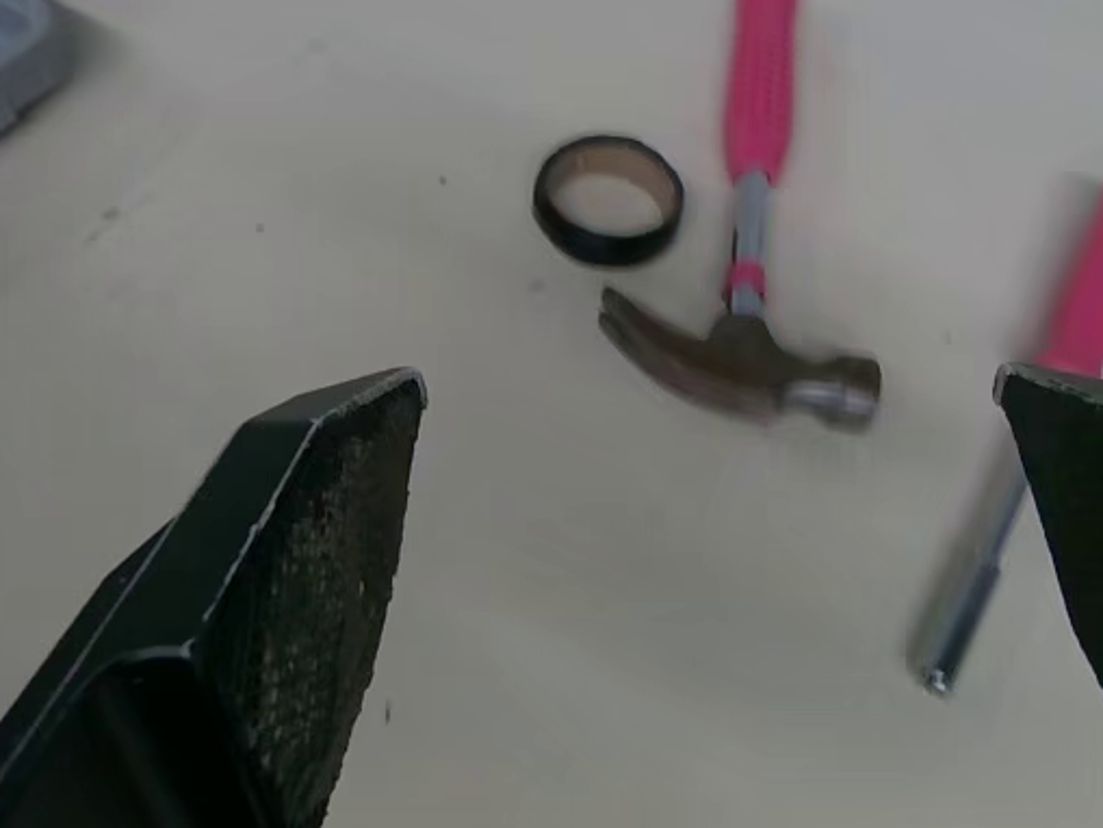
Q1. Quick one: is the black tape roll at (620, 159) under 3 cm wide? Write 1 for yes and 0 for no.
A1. 0

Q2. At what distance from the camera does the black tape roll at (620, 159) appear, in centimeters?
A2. 25.2 cm

